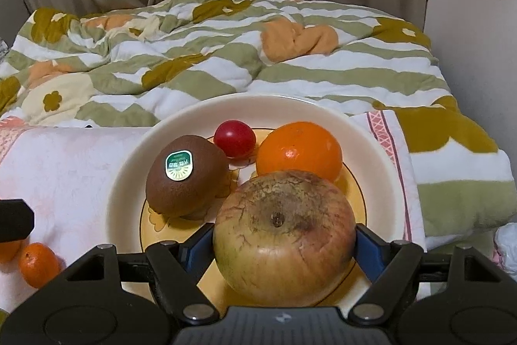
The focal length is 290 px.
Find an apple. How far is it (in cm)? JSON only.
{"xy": [284, 231], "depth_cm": 11.1}
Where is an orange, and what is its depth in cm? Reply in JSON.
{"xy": [300, 151], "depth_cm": 18.4}
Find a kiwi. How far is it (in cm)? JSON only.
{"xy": [187, 175], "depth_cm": 17.6}
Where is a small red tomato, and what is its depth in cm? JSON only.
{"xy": [235, 138], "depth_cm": 22.1}
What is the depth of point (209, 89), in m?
0.579
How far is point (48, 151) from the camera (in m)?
0.256
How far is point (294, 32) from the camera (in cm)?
75.9
